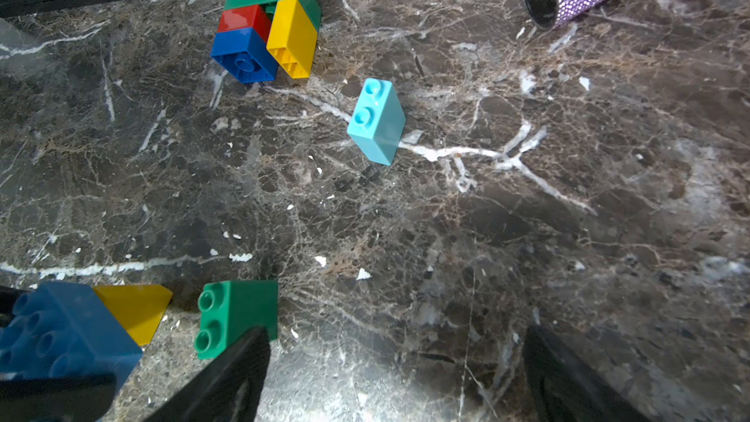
Name the horizontal side of the green brick at (237, 306), as seen in the picture, where the gripper is. right
Taking the green brick at (237, 306) as the fixed target, in which direction, right or left, must the blue brick at (376, 126) travel within the frame? left
To get to the green brick at (237, 306), does the blue brick at (376, 126) need to travel up or down in the frame? down
Does shifting the narrow yellow brick at (292, 34) leftward increase its distance from the gripper? Yes
